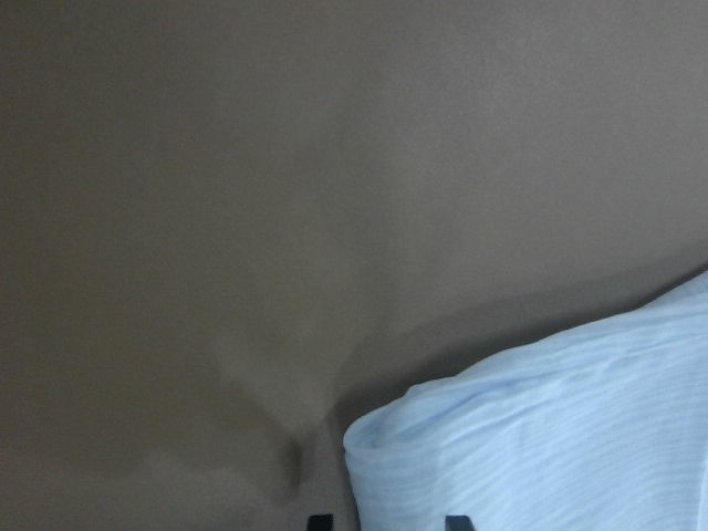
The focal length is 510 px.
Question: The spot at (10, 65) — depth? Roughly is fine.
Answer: 11 centimeters

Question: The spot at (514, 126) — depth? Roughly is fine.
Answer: 17 centimeters

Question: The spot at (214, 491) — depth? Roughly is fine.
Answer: 15 centimeters

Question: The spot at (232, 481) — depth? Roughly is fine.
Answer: 15 centimeters

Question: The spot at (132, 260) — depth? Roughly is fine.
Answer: 13 centimeters

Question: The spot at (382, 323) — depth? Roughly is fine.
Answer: 17 centimeters

